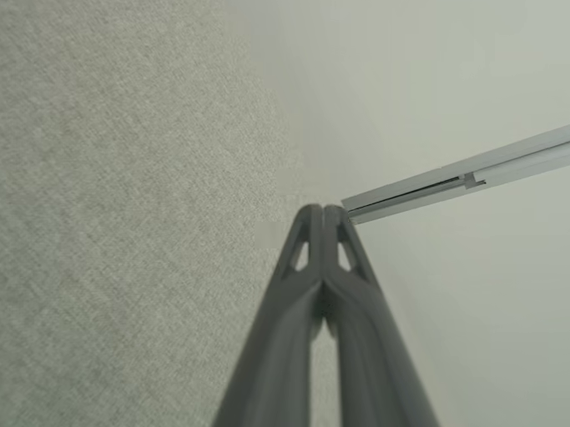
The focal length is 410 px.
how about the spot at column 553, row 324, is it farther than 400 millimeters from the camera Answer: Yes
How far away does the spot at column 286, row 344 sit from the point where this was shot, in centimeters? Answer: 6.9 centimeters
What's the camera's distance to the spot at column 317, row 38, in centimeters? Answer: 64.0 centimeters
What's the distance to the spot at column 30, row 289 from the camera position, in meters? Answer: 0.150 meters
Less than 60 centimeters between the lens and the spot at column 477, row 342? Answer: No
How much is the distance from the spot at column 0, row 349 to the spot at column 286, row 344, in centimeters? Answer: 11.4 centimeters
